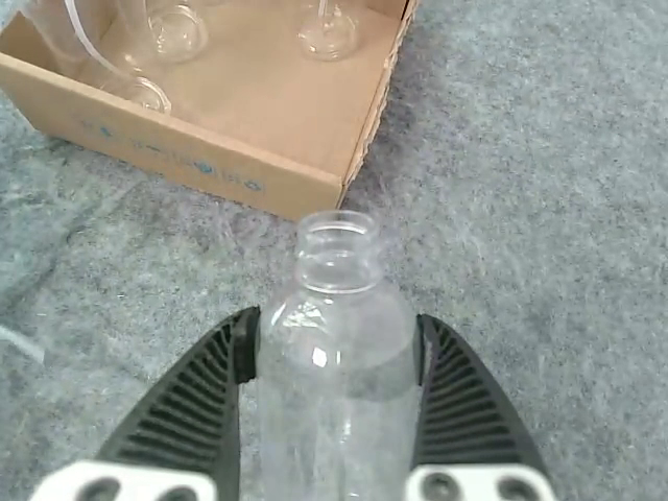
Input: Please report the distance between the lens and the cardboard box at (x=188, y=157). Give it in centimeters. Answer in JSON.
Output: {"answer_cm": 21.8}
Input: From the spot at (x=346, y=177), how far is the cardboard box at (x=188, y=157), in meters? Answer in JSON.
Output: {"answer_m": 0.075}
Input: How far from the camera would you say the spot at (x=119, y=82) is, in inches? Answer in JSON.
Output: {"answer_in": 10.7}
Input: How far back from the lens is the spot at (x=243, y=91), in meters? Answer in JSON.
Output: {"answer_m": 0.296}
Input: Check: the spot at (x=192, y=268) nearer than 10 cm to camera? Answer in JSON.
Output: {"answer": false}
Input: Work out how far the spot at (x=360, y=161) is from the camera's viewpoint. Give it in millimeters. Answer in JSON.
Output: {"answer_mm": 219}
